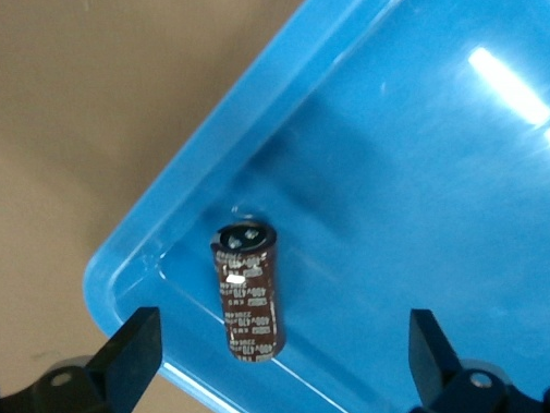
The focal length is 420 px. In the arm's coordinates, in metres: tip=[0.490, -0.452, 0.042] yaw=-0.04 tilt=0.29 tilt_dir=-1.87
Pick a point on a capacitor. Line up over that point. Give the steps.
Capacitor: pixel (247, 287)
Spot straight below the gripper: (297, 264)
Offset right in the image ≈ -0.021 m
Offset up in the image ≈ 0.000 m
Image right, in the arm's axes = (cos(yaw), sin(yaw)) = (cos(-0.04), sin(-0.04)) = (0.999, -0.040)
Image up, in the arm's axes = (-sin(yaw), cos(yaw)) = (0.040, 0.999)
Move = offset right × image right + offset up × image up = -0.021 × (0.999, -0.040) + 0.000 × (0.040, 0.999) = (-0.021, 0.001) m
Goal = tip + move = (0.490, -0.452) + (-0.021, 0.001) = (0.469, -0.451) m
Distance to move = √((-0.021)² + 0.001²) = 0.021 m
Lined up to begin with (within 0.02 m)? 0.021 ≥ 0.02, so no
